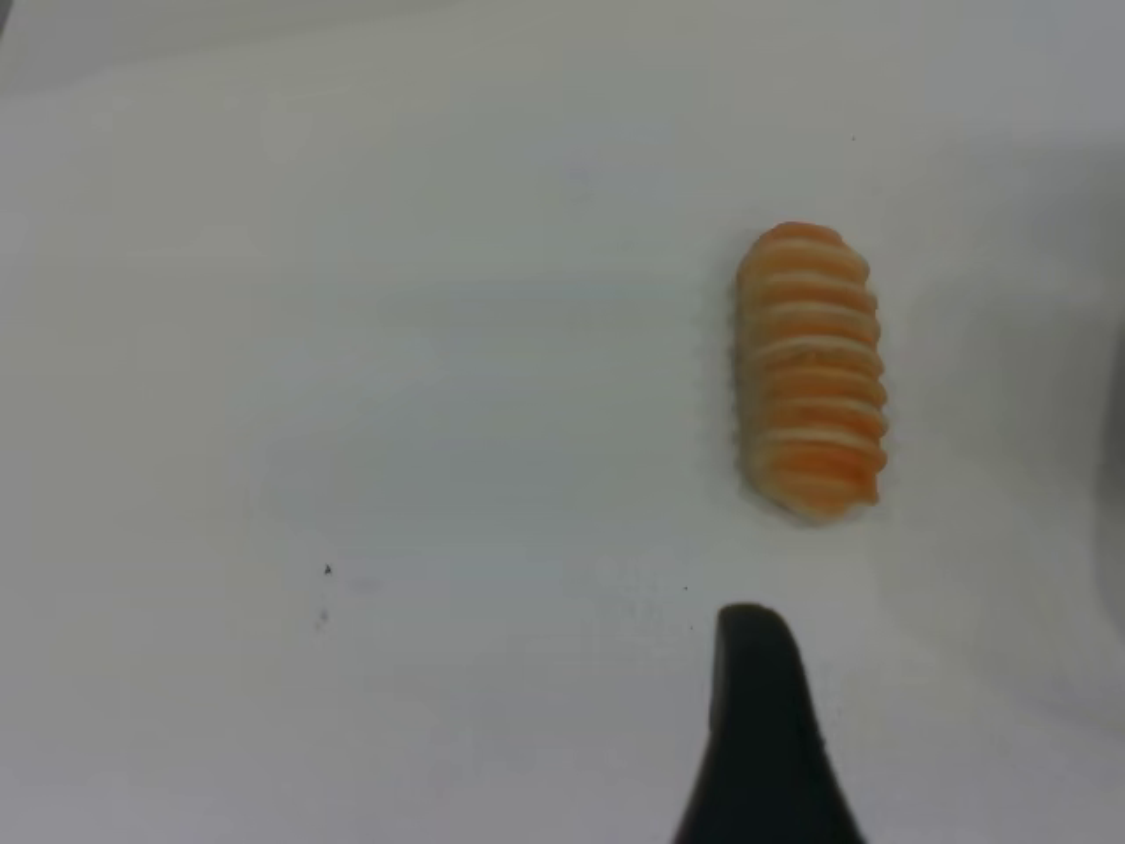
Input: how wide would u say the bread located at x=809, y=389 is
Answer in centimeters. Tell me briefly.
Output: To fit around the bread located at x=809, y=389, the fingers should spread 6.5 centimeters.
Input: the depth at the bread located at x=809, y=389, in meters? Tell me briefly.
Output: The range from the camera to the bread located at x=809, y=389 is 0.466 meters.
